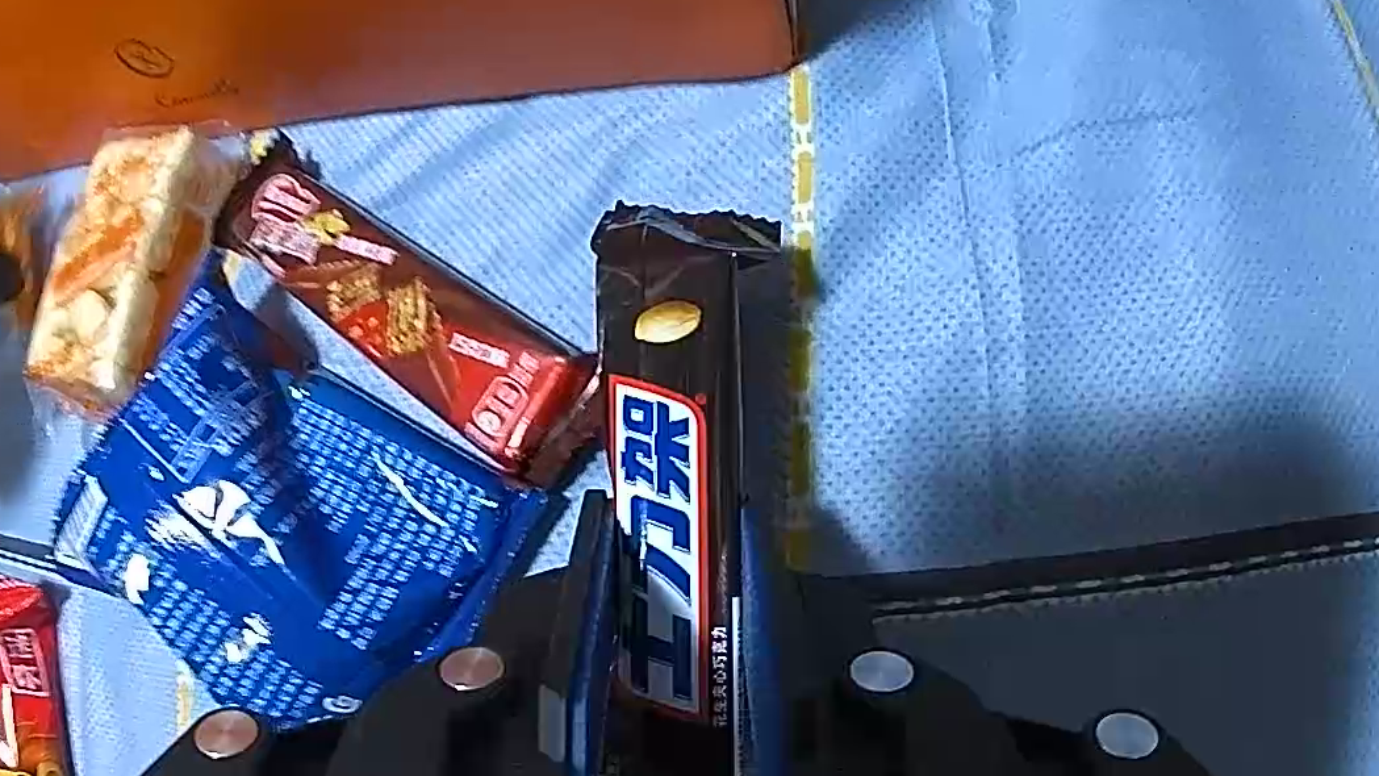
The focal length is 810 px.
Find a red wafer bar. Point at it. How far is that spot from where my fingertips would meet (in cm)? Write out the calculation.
Where the fingertips would meet: at (685, 532), depth ≈ 12.9 cm
Red wafer bar: at (488, 367), depth ≈ 16.0 cm
Ahead = object depth - fingertip depth = 16.0 - 12.9 = 3.1 cm
Right of the fingertips ≈ -3.9 cm
Down from the fingertips ≈ -2.5 cm
Straight-line distance = √(ahead² + right² + down²) = √(3.1² + (-3.9)² + (-2.5)²) = 5.6 cm
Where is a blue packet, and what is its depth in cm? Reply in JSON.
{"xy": [291, 533], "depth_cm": 14.3}
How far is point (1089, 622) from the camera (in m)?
0.129
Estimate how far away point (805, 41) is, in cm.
18.2
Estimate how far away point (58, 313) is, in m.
0.177
